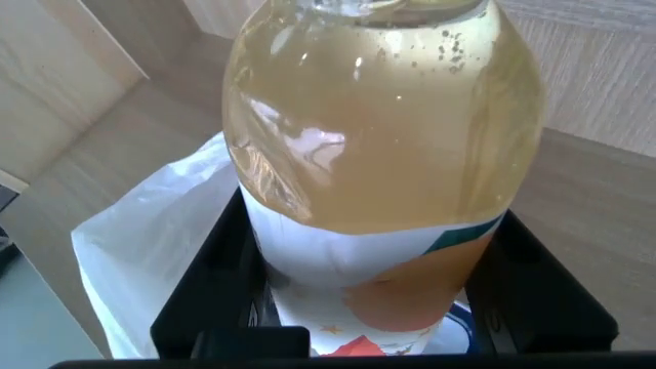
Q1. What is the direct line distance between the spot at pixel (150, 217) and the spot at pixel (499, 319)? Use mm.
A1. 345 mm

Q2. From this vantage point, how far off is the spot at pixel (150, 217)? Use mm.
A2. 345 mm

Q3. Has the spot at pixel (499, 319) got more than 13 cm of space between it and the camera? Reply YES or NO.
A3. NO

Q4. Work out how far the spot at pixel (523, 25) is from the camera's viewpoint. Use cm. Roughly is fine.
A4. 30 cm

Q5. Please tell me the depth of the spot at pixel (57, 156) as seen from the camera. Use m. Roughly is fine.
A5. 0.58 m

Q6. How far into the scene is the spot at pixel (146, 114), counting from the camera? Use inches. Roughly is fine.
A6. 23 in

